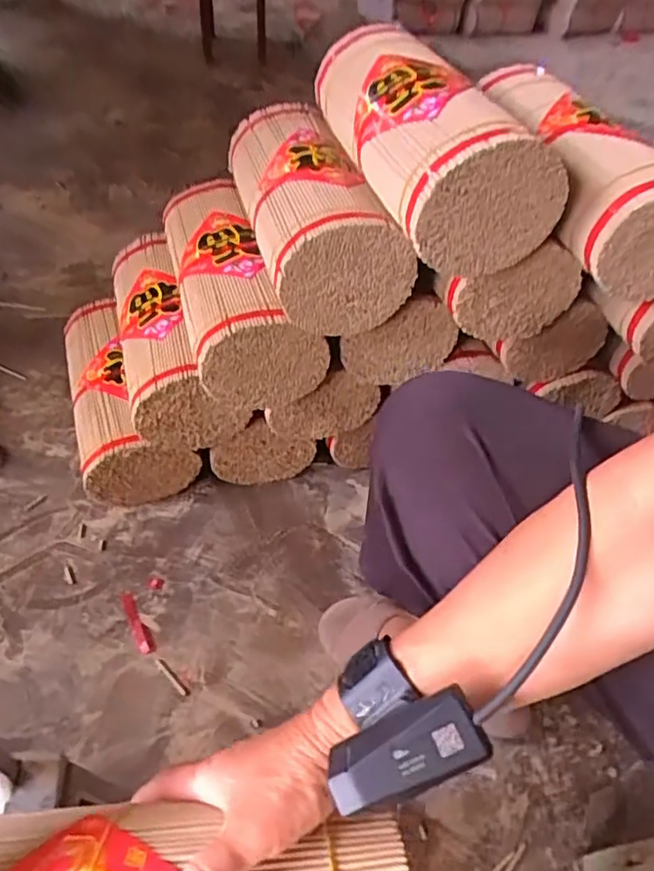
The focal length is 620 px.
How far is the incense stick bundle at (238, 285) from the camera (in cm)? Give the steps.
Opposite edges: (168, 202), (289, 404)
Physical span ≈ 28.6 cm
Apparent span = √((289 - 168)² + (404 - 202)²) = 235 px
Distance from the camera = focal length × physical span / apparent span = 620 × 28.6 / 235 = 75.5 cm
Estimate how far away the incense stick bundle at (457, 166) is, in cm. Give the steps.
Opposite edges: (320, 64), (538, 248)
Physical span ≈ 28.3 cm
Apparent span = √((538 - 320)² + (248 - 64)²) = 285 px
Distance from the camera = focal length × physical span / apparent span = 620 × 28.3 / 285 = 61.6 cm
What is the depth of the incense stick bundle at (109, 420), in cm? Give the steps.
Opposite edges: (72, 313), (174, 496)
Physical span ≈ 30.2 cm
Apparent span = √((174 - 72)² + (496 - 313)²) = 210 px
Distance from the camera = focal length × physical span / apparent span = 620 × 30.2 / 210 = 89.2 cm
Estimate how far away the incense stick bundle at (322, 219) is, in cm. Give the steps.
Opposite edges: (240, 123), (381, 325)
Physical span ≈ 27.6 cm
Apparent span = √((381 - 240)² + (325 - 123)²) = 246 px
Distance from the camera = focal length × physical span / apparent span = 620 × 27.6 / 246 = 69.6 cm
